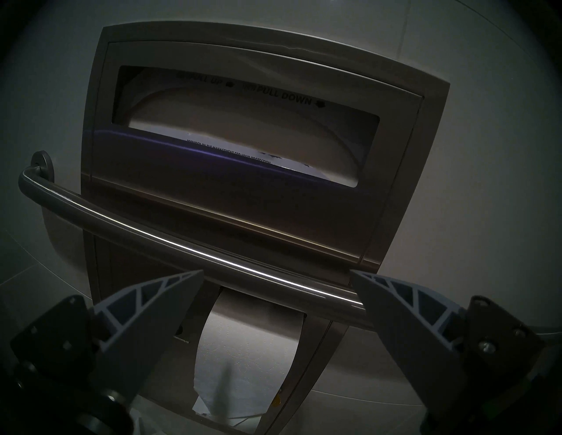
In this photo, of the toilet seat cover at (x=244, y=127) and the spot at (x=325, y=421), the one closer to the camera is the toilet seat cover at (x=244, y=127).
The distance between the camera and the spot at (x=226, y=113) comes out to 24 cm.
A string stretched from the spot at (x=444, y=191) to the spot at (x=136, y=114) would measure 39 cm.
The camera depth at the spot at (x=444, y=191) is 21 cm.
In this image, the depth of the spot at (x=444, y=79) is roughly 18 cm.
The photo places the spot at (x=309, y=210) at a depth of 24 cm.
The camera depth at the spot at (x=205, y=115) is 25 cm.
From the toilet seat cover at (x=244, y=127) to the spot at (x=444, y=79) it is 23 cm.
